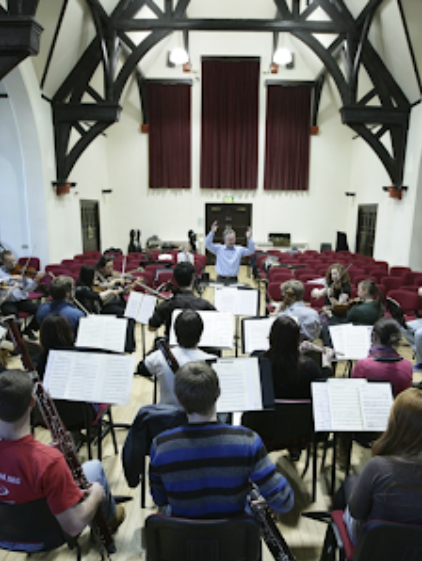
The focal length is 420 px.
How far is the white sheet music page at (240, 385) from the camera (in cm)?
246.9
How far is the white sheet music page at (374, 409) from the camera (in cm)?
240.4
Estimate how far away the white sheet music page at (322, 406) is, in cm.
239.1
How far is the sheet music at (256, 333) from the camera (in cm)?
356.6
